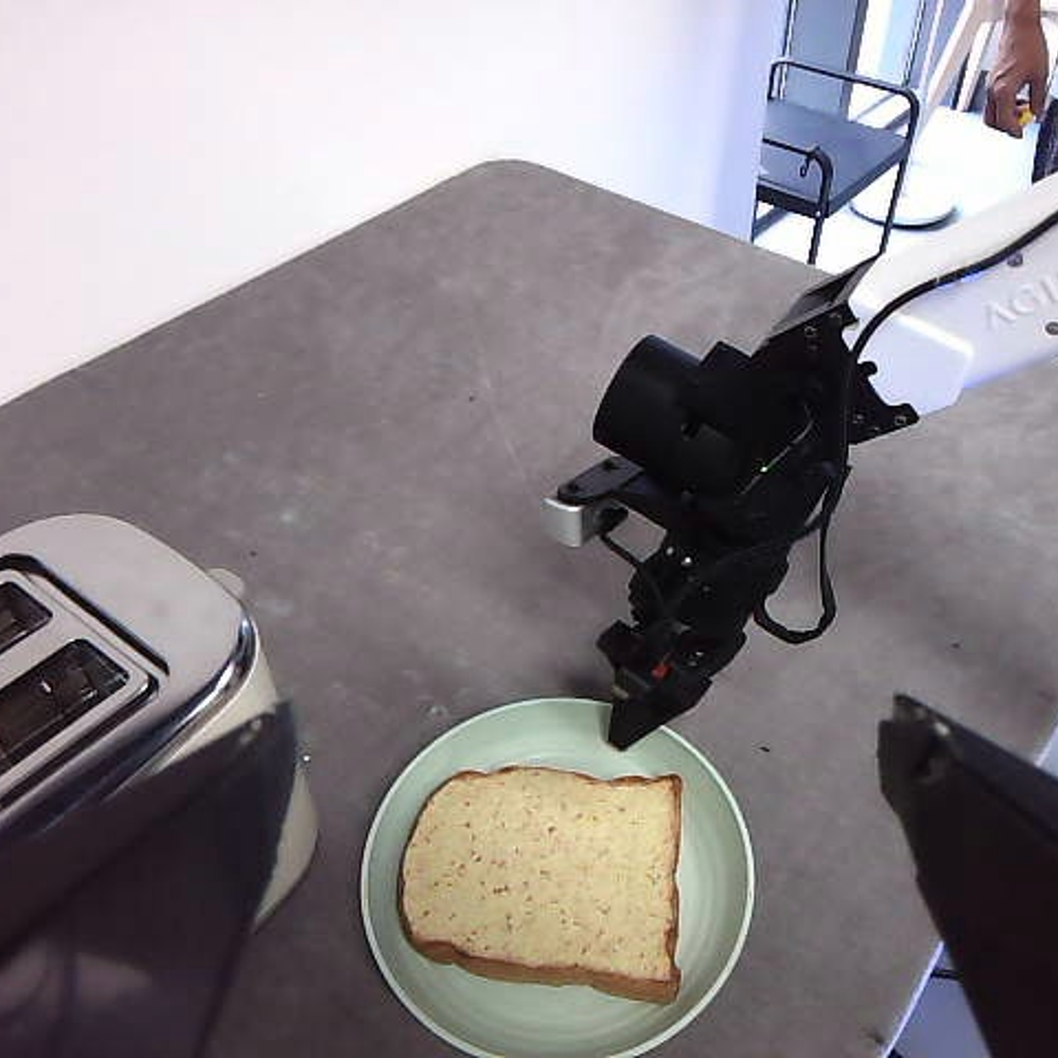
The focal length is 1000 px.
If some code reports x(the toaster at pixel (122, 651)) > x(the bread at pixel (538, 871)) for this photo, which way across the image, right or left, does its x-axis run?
left
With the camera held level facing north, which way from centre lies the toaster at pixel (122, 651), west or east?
west
